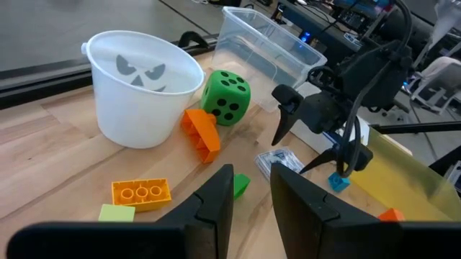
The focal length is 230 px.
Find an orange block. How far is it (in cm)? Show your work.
Location: (202, 135)
Edge pixels: (189, 138), (217, 132)
Apparent span = √((217 - 189)² + (138 - 132)²) = 29 px
True span ≈ 5.0 cm
Depth = focal length × true span / apparent span = 230 × 5.0 / 29 = 39.7 cm
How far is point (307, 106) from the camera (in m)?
0.334
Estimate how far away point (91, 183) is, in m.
0.280
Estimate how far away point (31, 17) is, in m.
2.006
